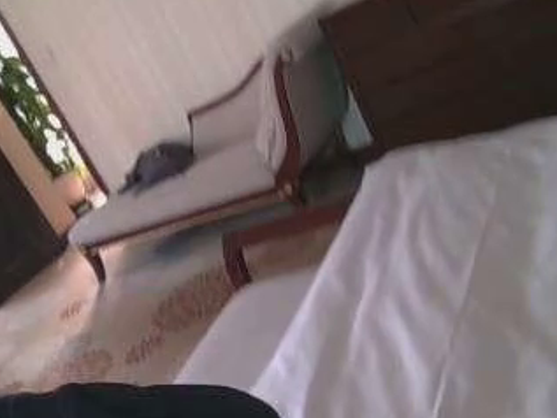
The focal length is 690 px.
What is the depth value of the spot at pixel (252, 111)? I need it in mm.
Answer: 4003
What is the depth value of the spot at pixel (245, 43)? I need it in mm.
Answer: 3958
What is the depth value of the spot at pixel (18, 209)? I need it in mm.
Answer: 5197
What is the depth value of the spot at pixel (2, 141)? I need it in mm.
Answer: 5281
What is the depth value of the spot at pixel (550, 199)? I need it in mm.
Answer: 1277
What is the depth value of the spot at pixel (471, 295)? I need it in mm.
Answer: 1100
